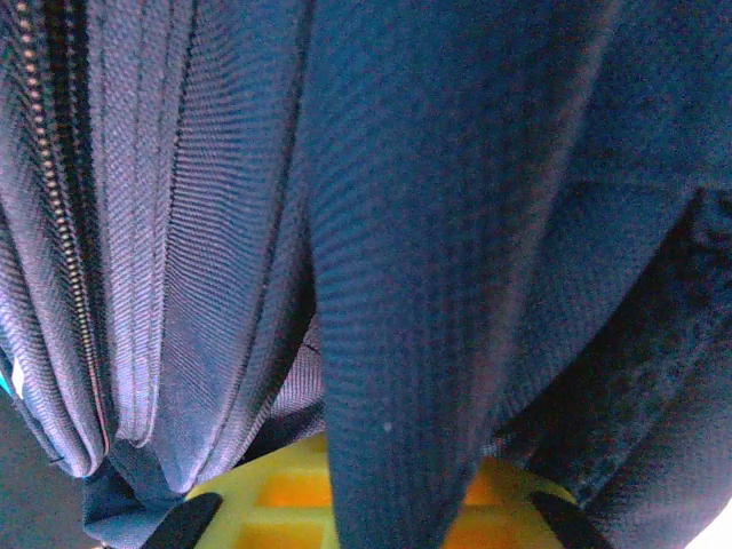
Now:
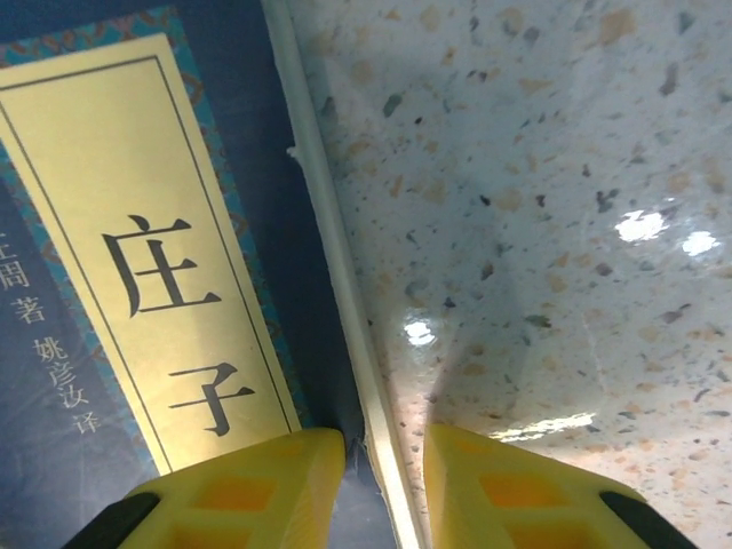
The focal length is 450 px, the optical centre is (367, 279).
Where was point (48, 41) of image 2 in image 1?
out of view
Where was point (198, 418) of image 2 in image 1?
out of view
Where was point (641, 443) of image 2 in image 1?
out of view
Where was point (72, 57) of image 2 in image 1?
out of view
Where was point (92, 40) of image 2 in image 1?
out of view
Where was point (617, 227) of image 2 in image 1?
out of view
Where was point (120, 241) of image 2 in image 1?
out of view
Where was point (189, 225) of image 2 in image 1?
out of view
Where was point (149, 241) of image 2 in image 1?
out of view
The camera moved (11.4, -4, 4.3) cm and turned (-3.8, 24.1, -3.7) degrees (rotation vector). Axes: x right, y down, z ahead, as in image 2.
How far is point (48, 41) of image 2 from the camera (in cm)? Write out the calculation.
In image 1: out of view, so can't triangulate
Depth by eye ~ 6.2 cm
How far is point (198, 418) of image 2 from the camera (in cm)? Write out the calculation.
In image 1: out of view, so can't triangulate
Depth by eye ~ 8.6 cm
